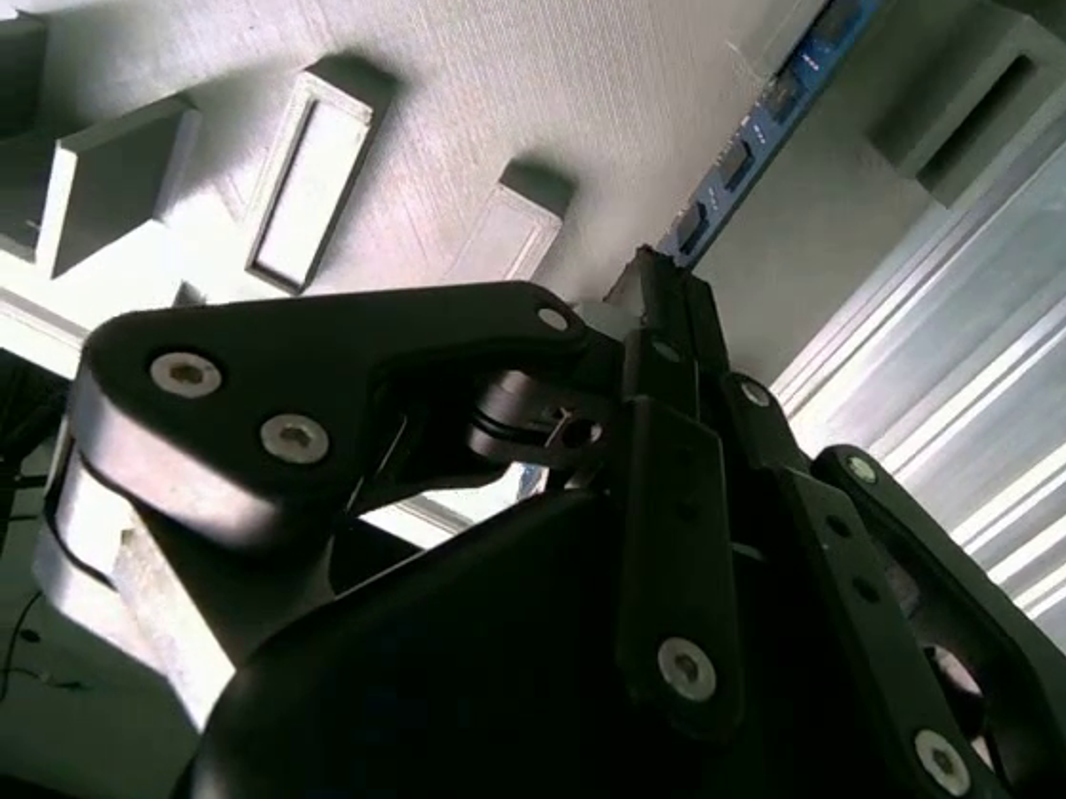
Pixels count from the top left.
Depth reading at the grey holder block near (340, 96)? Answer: Approximately 6.3in
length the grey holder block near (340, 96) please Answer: Approximately 2.3in
